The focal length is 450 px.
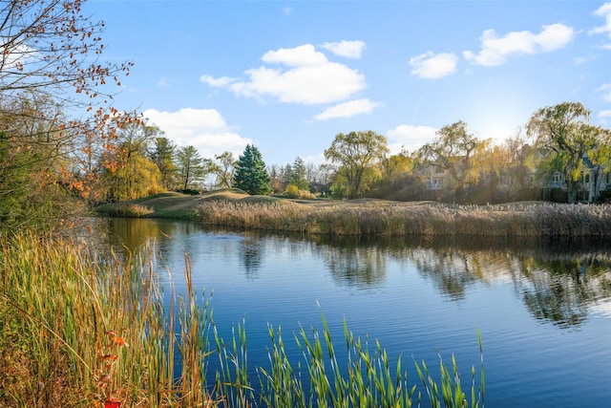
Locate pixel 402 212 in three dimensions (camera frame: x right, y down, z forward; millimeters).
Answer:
(4770, 423, 22109)

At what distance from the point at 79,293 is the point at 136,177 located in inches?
1506

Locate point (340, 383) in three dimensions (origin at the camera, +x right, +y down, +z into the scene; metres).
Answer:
(0.24, 1.25, 3.13)

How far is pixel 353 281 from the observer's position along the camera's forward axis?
11164 millimetres

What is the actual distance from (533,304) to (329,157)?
42.4 meters

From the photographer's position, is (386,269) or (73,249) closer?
(73,249)

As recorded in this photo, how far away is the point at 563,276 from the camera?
1232 centimetres

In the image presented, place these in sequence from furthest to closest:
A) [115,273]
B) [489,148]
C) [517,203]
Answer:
[489,148], [517,203], [115,273]

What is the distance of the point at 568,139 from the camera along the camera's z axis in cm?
3441

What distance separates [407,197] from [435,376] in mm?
42529

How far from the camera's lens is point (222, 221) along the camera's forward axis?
27625 mm

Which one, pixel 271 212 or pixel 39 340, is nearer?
pixel 39 340

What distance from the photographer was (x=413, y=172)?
51188 millimetres

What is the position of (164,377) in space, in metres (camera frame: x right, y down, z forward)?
(-1.10, 1.36, 3.51)

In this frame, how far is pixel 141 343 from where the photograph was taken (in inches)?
145

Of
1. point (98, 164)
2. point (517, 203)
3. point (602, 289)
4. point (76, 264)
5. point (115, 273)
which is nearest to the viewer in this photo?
point (115, 273)

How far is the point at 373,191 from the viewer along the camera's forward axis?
164 feet

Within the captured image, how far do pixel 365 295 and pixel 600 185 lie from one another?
118ft

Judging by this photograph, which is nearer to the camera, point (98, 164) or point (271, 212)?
point (98, 164)

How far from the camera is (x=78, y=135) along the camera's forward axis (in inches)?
269

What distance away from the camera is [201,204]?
35.4 meters

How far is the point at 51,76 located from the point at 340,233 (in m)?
16.7

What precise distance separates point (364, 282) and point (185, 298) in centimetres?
460
